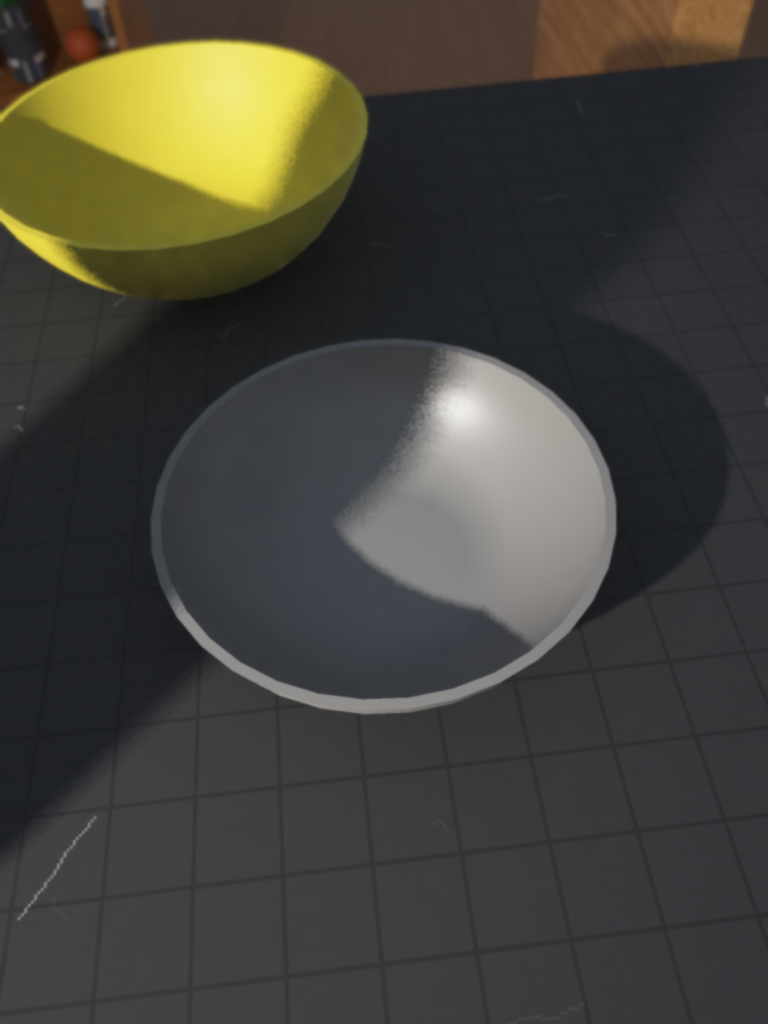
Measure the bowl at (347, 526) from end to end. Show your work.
Actual span ≈ 13.8 cm
Edges: (151, 526), (615, 526)
Apparent span = 615 − 151 = 464 px
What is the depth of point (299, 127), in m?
0.41
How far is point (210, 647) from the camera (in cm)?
22.8
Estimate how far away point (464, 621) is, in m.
0.27
